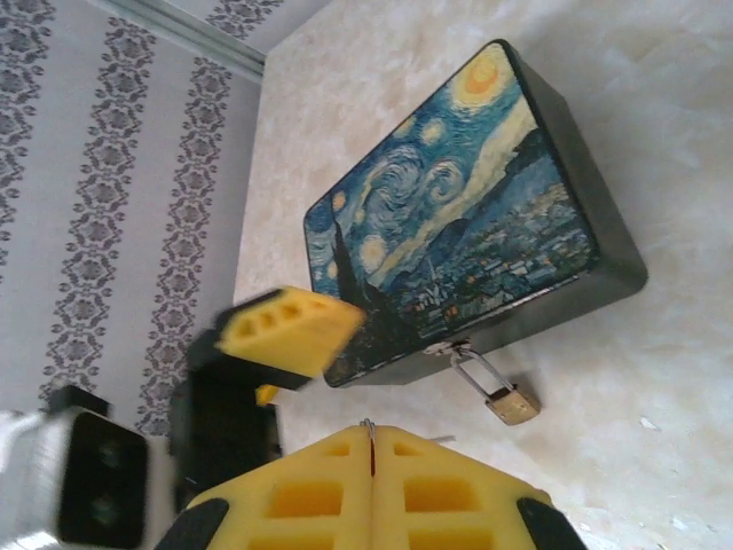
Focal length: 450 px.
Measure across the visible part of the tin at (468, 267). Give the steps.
Real size ≈ 25.4 cm
Edges: (341, 387), (590, 154)
Size in pixels = √((590 − 341)² + (387 − 154)²) = 341 px
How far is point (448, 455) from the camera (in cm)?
7.7
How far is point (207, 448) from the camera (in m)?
0.194
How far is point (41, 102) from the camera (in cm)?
63.4
